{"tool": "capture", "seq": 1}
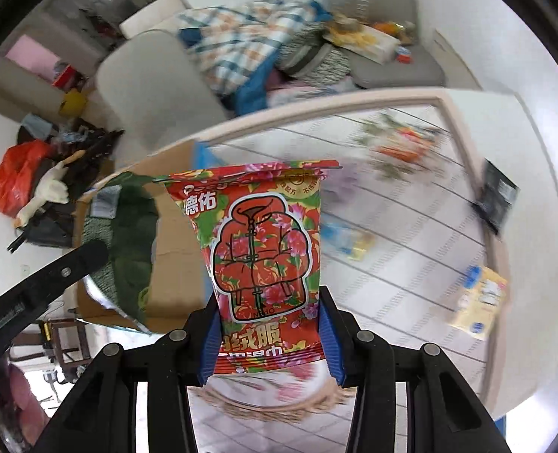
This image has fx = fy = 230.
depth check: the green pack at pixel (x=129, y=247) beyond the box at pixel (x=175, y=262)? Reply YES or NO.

NO

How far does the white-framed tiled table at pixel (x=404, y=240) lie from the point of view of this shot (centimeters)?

29.5

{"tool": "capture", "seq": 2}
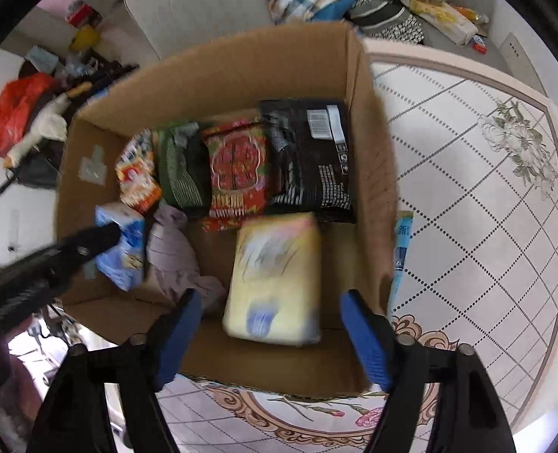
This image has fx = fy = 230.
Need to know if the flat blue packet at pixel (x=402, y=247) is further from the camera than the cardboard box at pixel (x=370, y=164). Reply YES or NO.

YES

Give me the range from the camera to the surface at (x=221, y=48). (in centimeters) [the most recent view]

14.4

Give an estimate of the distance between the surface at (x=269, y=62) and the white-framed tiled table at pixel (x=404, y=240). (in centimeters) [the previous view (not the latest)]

72.8

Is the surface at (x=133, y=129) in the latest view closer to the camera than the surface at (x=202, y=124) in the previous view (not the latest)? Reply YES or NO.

YES

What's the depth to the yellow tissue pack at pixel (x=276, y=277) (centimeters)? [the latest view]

17.3

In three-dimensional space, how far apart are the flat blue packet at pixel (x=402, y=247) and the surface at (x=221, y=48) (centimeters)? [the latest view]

22.7

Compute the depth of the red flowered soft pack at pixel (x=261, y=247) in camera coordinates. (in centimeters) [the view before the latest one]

10.9

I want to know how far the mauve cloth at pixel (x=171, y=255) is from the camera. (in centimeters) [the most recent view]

20.9

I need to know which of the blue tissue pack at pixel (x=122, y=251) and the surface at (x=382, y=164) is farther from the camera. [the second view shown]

blue tissue pack at pixel (x=122, y=251)

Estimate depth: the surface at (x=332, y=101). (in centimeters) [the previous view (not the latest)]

36.0

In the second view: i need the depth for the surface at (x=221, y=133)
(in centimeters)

21.0

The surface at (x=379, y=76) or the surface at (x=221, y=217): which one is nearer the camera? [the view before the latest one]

surface at (x=221, y=217)

